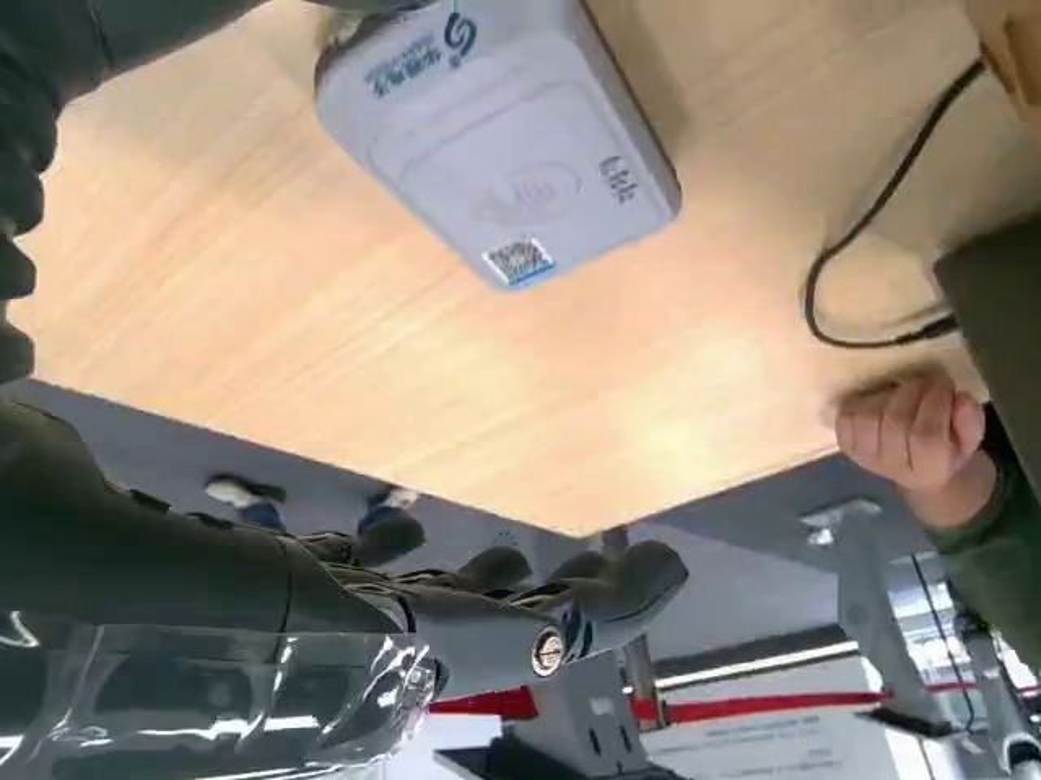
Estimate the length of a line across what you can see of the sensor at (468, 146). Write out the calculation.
Physical size ≈ 8.4 cm
Endpoints: (389, 189), (615, 68)
Apparent size = √((615 − 389)² + (189 − 68)²) = 256 px
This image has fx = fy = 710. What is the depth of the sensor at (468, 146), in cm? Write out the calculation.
Depth = focal length × physical size ÷ apparent size = 710 × 8.4 ÷ 256 = 23.3 cm
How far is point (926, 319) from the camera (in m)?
0.411
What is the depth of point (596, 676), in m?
1.460
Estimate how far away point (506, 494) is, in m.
0.607
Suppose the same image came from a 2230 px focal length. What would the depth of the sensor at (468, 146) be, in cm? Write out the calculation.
Depth = focal length × physical size ÷ apparent size = 2230 × 8.4 ÷ 256 = 73.2 cm
